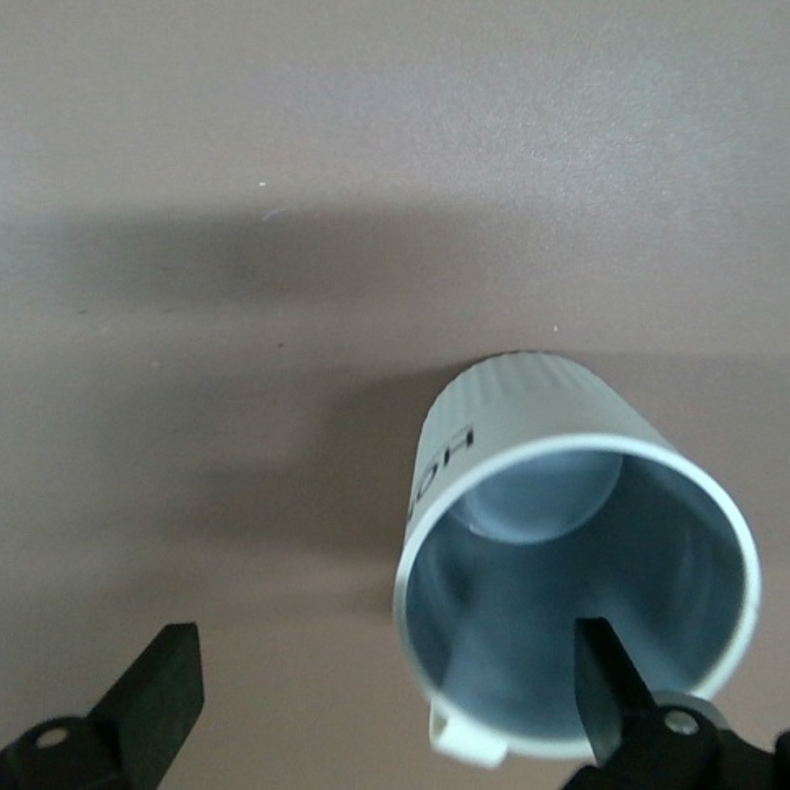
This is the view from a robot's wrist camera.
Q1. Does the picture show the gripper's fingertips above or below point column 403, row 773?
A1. In the picture, the gripper's fingertips are above point column 403, row 773.

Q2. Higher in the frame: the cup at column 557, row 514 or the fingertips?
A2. In the frame, the cup at column 557, row 514 appears higher than the fingertips.

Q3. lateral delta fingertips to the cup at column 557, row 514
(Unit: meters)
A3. Estimate: 0.057m to the right.

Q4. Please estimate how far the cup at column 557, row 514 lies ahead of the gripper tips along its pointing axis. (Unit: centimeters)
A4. 7.1cm in the pointing direction.

